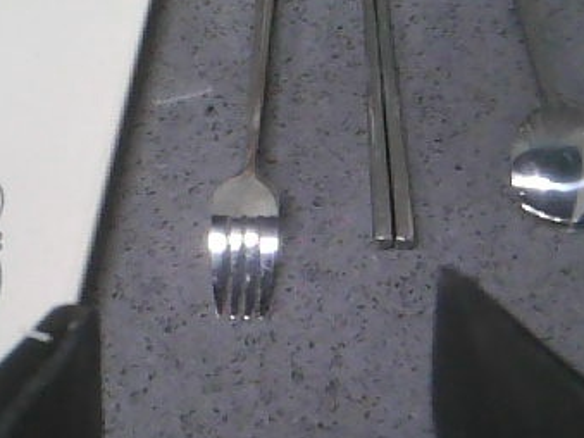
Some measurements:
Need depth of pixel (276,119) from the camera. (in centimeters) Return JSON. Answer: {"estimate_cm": 33.2}
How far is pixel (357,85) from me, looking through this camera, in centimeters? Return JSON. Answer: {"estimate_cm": 34.1}
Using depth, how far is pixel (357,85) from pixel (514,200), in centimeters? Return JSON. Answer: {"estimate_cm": 7.7}
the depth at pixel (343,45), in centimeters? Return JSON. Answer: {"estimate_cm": 35.3}
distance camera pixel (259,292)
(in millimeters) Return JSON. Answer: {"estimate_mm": 291}
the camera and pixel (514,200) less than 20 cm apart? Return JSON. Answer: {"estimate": false}
